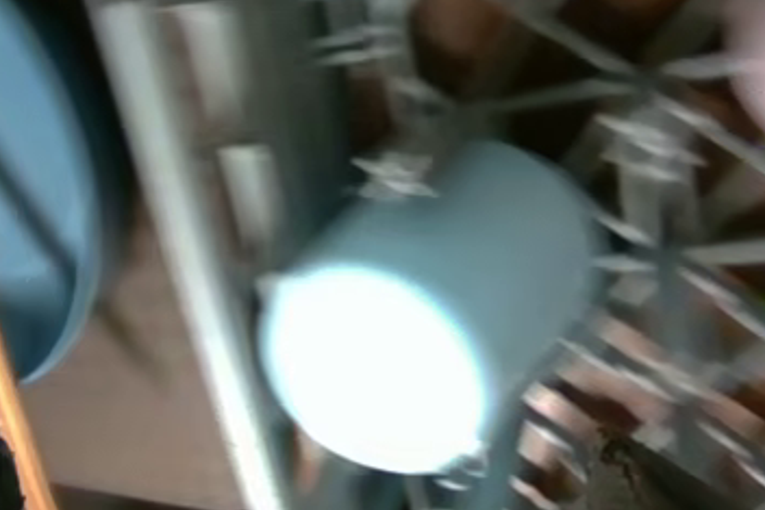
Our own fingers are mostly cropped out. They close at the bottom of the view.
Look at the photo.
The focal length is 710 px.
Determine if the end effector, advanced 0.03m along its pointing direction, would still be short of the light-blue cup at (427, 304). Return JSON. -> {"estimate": true}
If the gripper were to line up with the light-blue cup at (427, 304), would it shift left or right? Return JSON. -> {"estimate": "right"}
